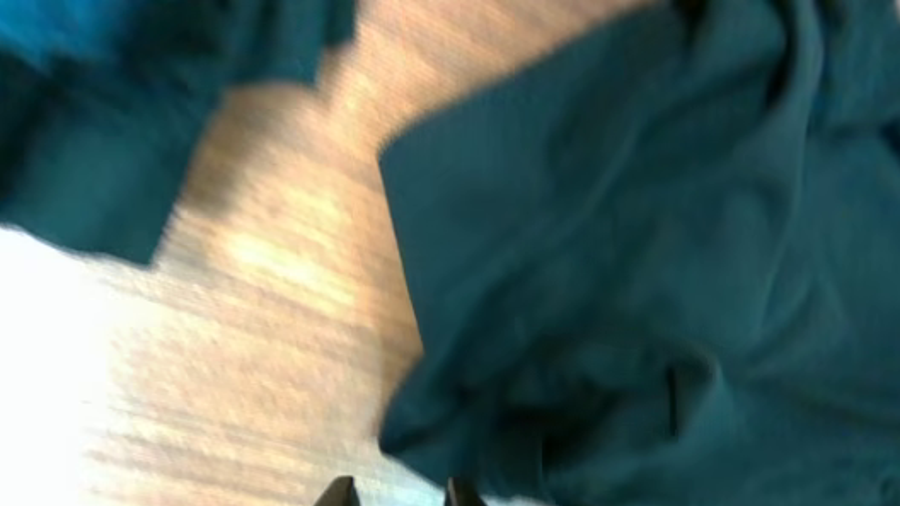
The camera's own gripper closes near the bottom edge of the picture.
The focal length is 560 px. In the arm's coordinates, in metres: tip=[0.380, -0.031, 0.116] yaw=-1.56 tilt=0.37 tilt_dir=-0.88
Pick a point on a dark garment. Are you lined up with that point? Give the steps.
Dark garment: at (672, 203)
Where the gripper would land: (308, 323)
Offset right in the image ≈ 0.151 m
Offset up in the image ≈ 0.045 m
Image right, in the arm's axes = (cos(yaw), sin(yaw)) = (cos(-1.56), sin(-1.56)) = (0.011, -1.000)
Image up, in the arm's axes = (-sin(yaw), cos(yaw)) = (1.000, 0.011)
Move = offset right * image right + offset up * image up = 0.151 * (0.011, -1.000) + 0.045 * (1.000, 0.011) = (0.047, -0.151) m
New position = tip + move = (0.380, -0.031) + (0.047, -0.151) = (0.427, -0.182) m
Distance to move = sqrt(0.047^2 + (-0.151)^2) = 0.158 m
Lined up (within 0.02 m)? 0.158 >= 0.02, so no
